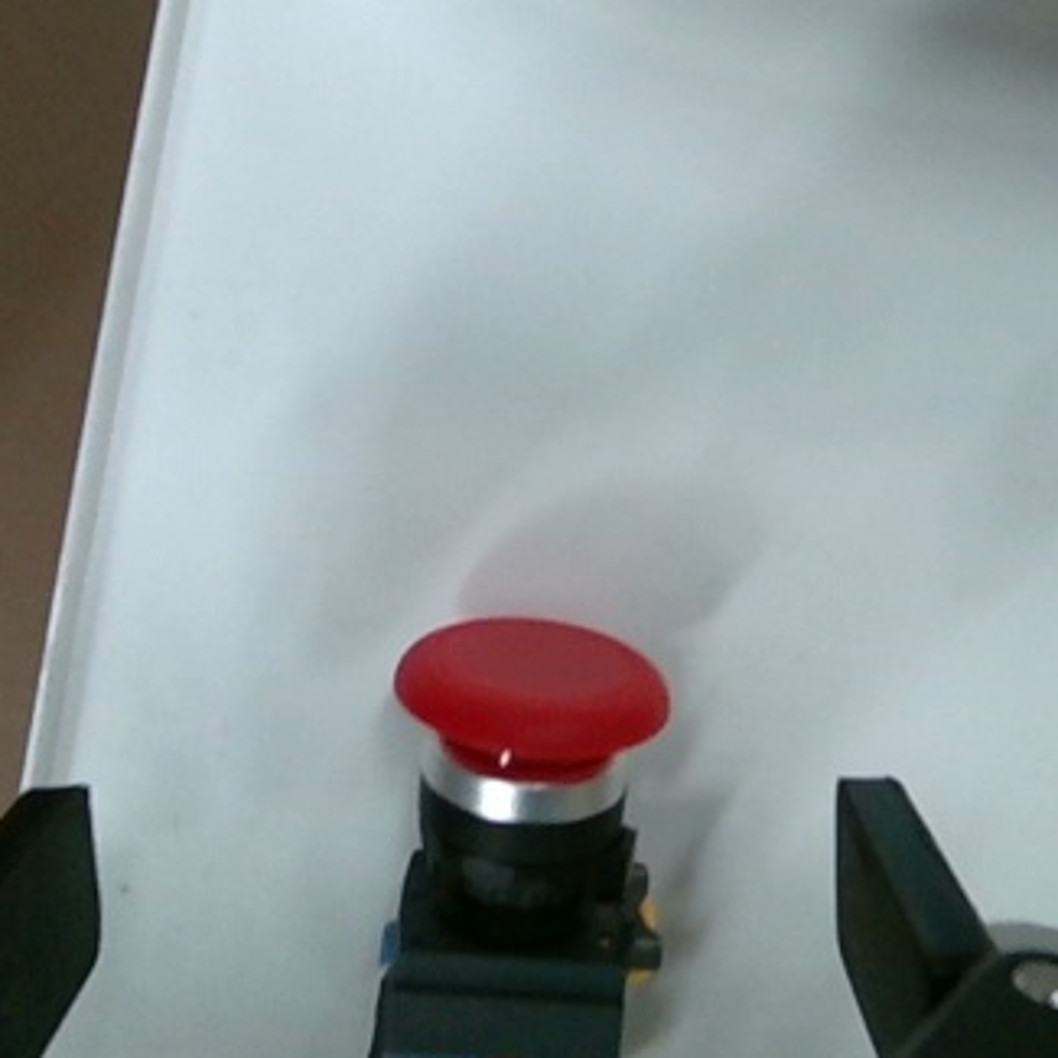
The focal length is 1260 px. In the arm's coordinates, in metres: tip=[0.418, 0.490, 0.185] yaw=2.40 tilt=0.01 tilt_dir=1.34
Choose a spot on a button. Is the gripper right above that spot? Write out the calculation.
Button: pixel (525, 835)
Spot straight below the gripper: (465, 795)
Gap right in the picture ≈ 0.008 m
Gap up in the picture ≈ -0.005 m
Picture right, in the arm's axes = (cos(yaw), sin(yaw)) = (cos(2.40), sin(2.40)) = (-0.737, 0.675)
Picture up, in the arm's axes = (-sin(yaw), cos(yaw)) = (-0.675, -0.737)
Move = gap right × picture right + gap up × picture up = 0.008 × (-0.737, 0.675) + (-0.005) × (-0.675, -0.737) = (-0.003, 0.009) m
Goal = tip + move = (0.418, 0.490) + (-0.003, 0.009) = (0.415, 0.499) m
Length of the move = √((-0.003)² + 0.009²) = 0.009 m
Lined up (within 0.02 m)? 0.009 < 0.02, so yes
